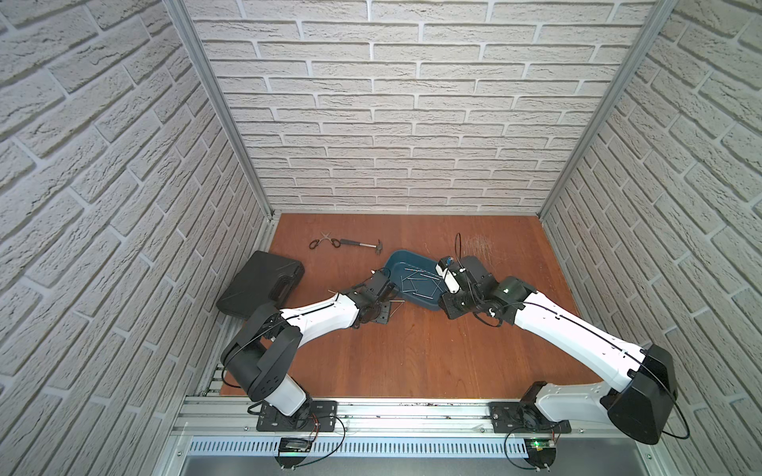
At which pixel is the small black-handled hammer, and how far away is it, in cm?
(378, 247), 110.3 cm
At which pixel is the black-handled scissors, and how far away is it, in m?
(314, 244), 1.120 m
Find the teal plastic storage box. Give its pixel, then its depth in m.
(418, 279), 1.022 m
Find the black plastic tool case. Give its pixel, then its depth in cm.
(264, 275), 96.5 cm
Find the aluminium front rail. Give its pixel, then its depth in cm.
(362, 429), 74.8 cm
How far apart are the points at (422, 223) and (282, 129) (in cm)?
62.6
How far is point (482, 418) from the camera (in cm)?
76.9
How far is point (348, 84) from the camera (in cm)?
86.1
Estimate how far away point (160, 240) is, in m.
0.68
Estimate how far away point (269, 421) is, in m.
0.75
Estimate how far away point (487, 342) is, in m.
0.89
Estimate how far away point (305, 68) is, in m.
0.83
